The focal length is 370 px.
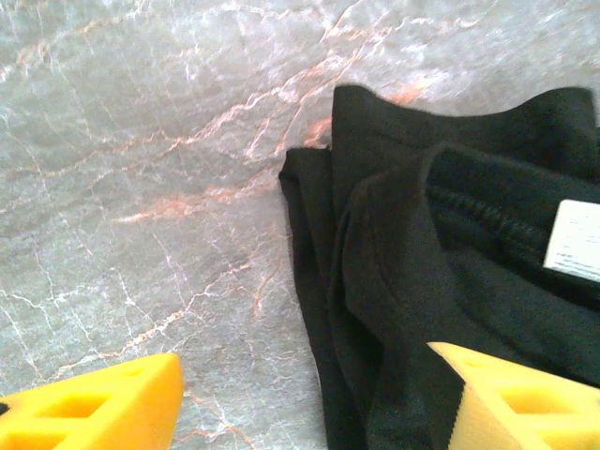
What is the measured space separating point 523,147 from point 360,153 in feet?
0.252

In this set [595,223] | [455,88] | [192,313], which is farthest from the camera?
[455,88]

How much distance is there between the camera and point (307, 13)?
0.198m

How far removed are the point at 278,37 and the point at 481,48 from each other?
4.85 inches

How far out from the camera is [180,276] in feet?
0.549

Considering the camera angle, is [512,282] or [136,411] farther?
[512,282]

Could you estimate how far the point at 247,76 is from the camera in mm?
187

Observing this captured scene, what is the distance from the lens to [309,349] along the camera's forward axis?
175 mm

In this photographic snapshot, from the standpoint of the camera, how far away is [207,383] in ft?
0.537

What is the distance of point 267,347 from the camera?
0.171m

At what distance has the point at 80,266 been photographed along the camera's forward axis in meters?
0.159

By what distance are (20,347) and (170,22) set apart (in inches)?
6.42

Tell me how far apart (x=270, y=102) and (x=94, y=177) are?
0.091 metres

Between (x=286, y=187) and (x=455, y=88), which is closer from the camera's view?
(x=286, y=187)

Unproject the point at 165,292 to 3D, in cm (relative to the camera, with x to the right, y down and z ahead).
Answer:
(-5.8, 3.0, 16.5)

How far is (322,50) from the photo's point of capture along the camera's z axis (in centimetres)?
19.7

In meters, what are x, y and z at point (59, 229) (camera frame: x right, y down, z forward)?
(-0.103, 0.001, 0.160)

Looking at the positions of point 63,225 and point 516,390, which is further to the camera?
point 63,225

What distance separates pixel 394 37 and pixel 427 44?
0.069 feet

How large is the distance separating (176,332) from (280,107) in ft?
0.392

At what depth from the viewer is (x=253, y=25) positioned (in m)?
0.191

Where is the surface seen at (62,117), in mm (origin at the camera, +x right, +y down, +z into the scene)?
(-106, -49, 166)

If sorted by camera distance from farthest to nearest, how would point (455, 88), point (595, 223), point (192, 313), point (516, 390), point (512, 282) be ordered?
point (455, 88), point (192, 313), point (512, 282), point (595, 223), point (516, 390)
